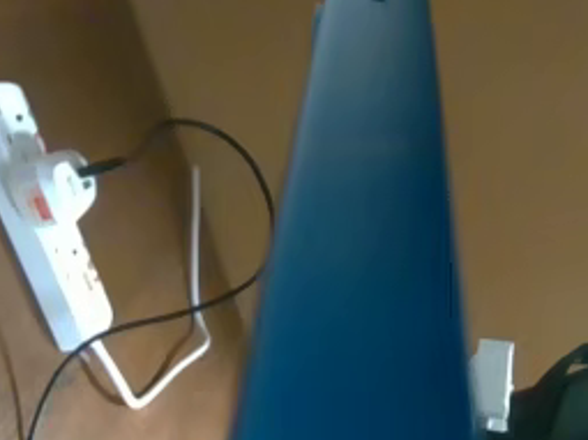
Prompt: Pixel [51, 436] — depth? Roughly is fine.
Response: 57 cm or so.

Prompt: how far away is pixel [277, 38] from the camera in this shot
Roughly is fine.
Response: Roughly 91 cm from the viewpoint.

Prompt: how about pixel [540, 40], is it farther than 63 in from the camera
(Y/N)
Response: N

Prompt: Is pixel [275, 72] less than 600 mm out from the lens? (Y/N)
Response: N

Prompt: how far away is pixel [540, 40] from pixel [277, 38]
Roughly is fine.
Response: Just about 30 cm.

